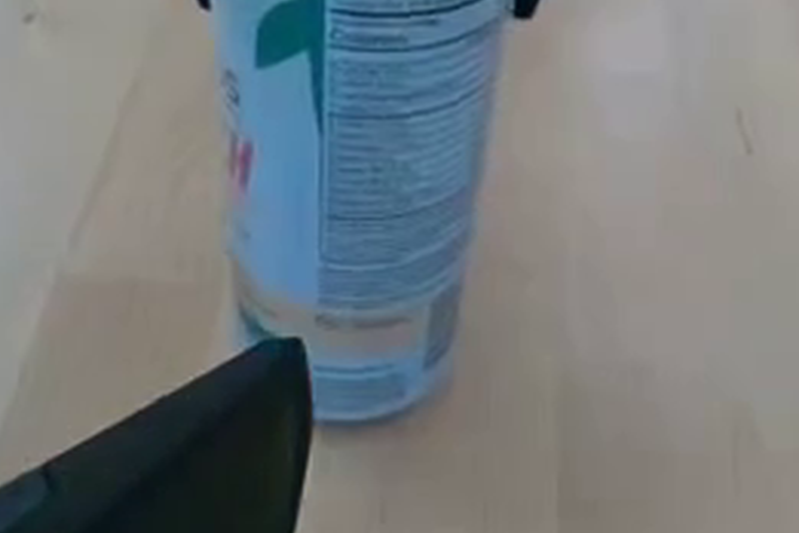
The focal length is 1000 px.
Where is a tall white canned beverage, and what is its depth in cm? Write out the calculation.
Pixel: (356, 96)
Opposite edges: (218, 59), (497, 59)
Size in the image = 497 − 218 = 279 px
Physical size ≈ 5.2 cm
Distance from the camera = focal length × physical size ÷ size in the image = 1000 × 5.2 ÷ 279 = 18.6 cm
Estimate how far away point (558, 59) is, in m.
0.361
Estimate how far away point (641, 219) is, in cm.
31.3
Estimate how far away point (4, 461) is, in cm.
24.8
